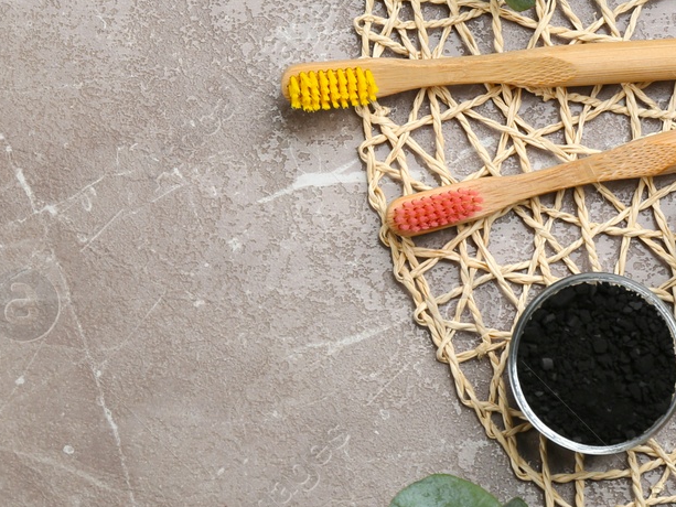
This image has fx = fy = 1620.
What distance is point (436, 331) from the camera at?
47.3 cm
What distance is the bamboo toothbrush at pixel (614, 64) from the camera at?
47.0 cm
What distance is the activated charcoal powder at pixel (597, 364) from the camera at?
45.1 cm
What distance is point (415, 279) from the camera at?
47.5 cm
